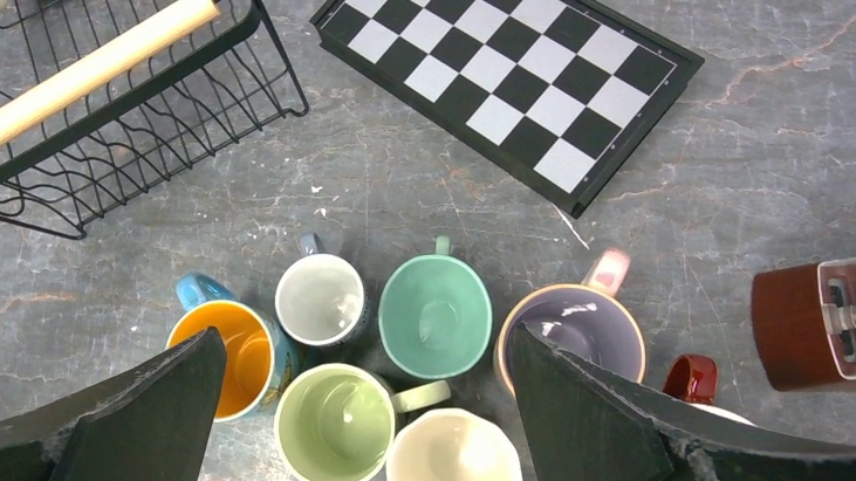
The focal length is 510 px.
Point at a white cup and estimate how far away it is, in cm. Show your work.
Position in the image: (320, 299)
Endpoints: (303, 341), (343, 259)
Span in pixels = √((343 − 303)² + (341 − 259)²) = 91 px
Actual span ≈ 6.8 cm
Distance = focal length × actual span ÷ span in pixels = 510 × 6.8 ÷ 91 = 38.1 cm
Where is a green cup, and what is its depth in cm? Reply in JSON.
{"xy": [433, 318], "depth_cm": 44.0}
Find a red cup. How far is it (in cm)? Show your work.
Position in the image: (692, 379)
Endpoints: (669, 372), (717, 384)
Span in pixels = √((717 − 669)² + (384 − 372)²) = 49 px
Actual span ≈ 3.3 cm
Distance = focal length × actual span ÷ span in pixels = 510 × 3.3 ÷ 49 = 34.3 cm
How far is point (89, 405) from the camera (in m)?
0.088
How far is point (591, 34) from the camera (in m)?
0.433
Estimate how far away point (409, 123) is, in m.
0.490
